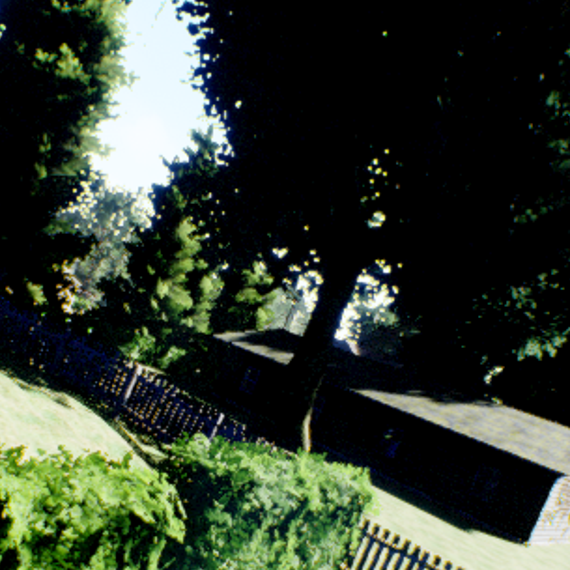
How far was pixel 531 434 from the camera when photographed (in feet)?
95.9

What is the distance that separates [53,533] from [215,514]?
2.45 meters

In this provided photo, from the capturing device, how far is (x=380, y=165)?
110ft

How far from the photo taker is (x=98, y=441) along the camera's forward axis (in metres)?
10.7

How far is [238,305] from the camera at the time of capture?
5072cm

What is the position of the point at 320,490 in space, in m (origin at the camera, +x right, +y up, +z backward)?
(0.53, -3.18, -8.79)

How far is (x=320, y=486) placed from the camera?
879cm

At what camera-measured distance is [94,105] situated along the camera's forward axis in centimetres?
3891

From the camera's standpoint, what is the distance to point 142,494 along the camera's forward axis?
5.36 meters

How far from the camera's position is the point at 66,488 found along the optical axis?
4711 mm

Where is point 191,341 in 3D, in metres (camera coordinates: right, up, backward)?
(-7.32, -4.62, -45.52)

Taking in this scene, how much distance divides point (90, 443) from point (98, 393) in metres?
3.64

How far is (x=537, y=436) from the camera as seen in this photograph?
29102 millimetres

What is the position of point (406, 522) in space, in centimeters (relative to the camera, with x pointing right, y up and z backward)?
(417, -830, -2002)
